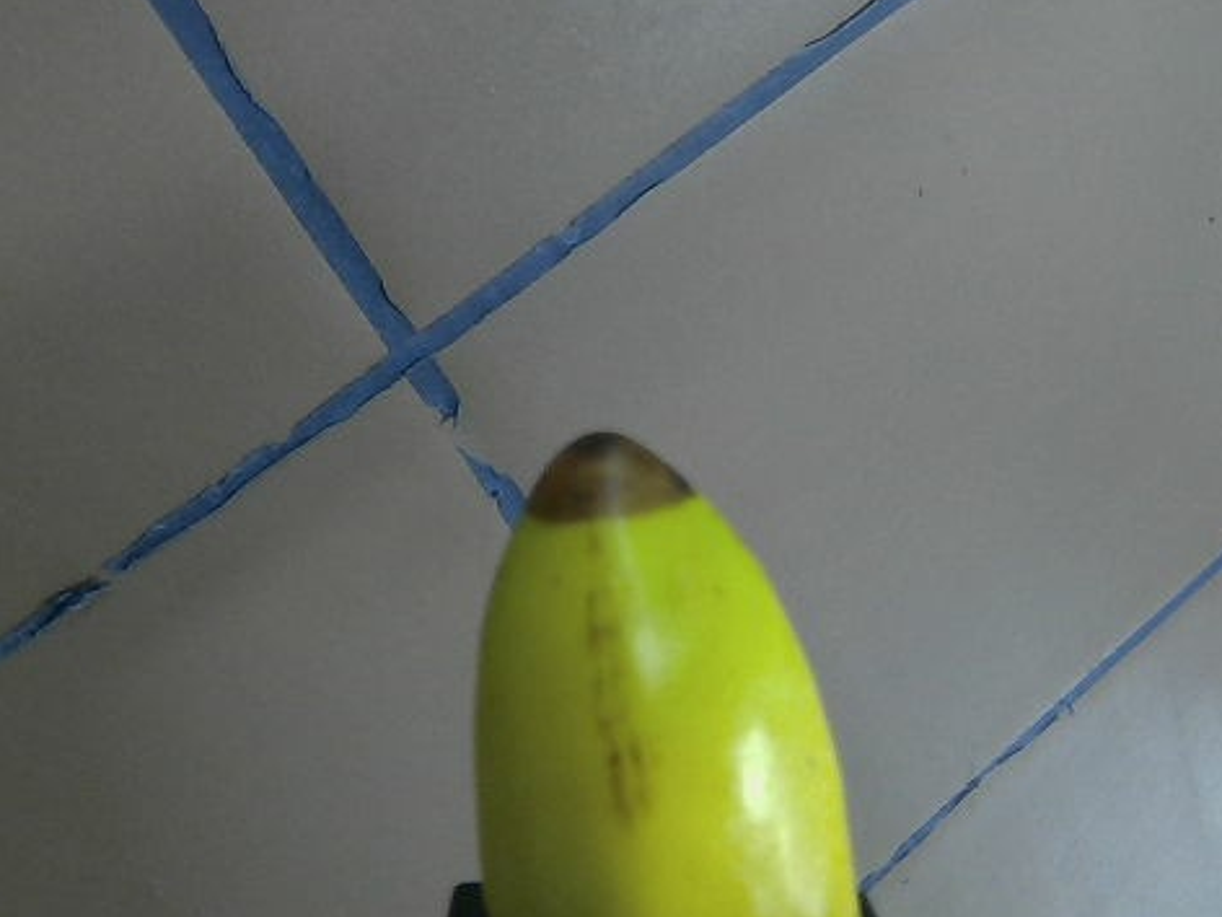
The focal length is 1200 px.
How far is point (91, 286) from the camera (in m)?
0.311
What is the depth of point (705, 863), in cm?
15.1
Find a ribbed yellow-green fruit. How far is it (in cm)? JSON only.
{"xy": [656, 752], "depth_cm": 15.7}
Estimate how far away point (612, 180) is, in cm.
37.5
